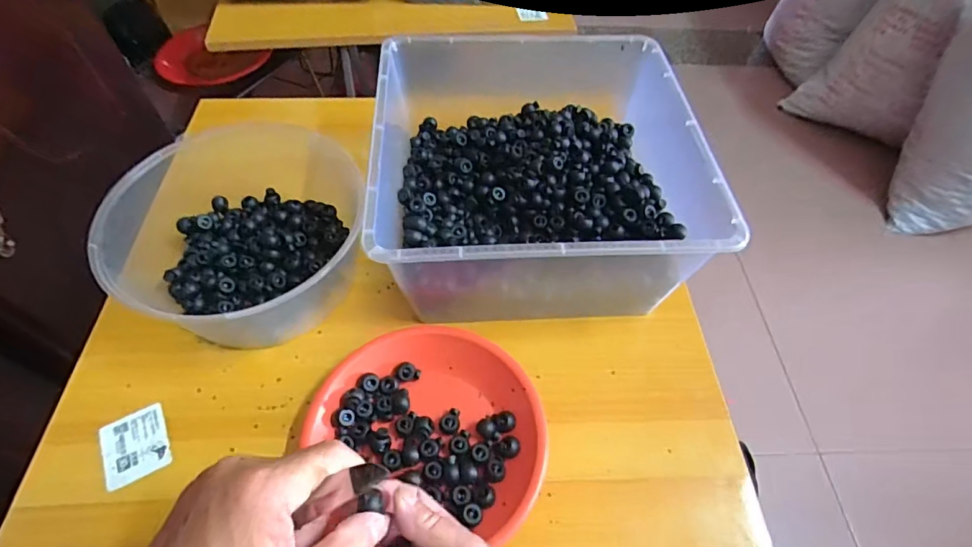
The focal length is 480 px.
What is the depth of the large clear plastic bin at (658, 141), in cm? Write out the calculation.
Edges: (363, 226), (749, 226)
True span ≈ 39.3 cm
Span in the image = 749 - 363 = 386 px
Distance from the camera = focal length · true span / span in the image = 480 · 39.3 / 386 = 48.9 cm
